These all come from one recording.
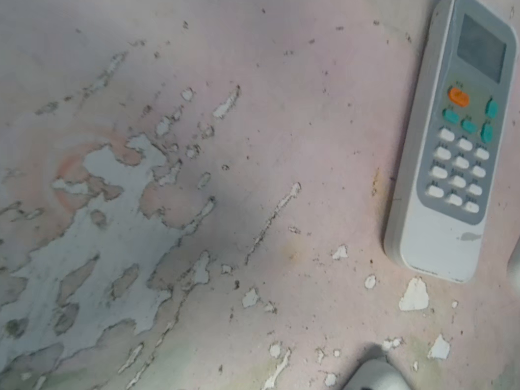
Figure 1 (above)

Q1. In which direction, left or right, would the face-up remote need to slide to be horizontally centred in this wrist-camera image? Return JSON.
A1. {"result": "left"}

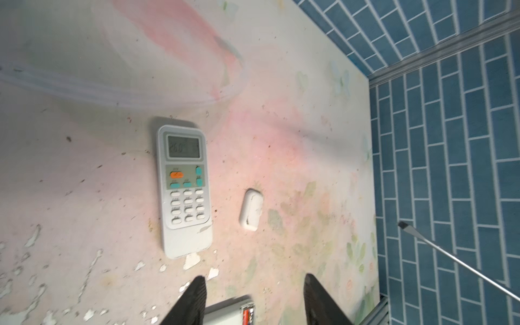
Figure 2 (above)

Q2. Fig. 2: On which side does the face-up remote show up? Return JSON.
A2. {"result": "left"}

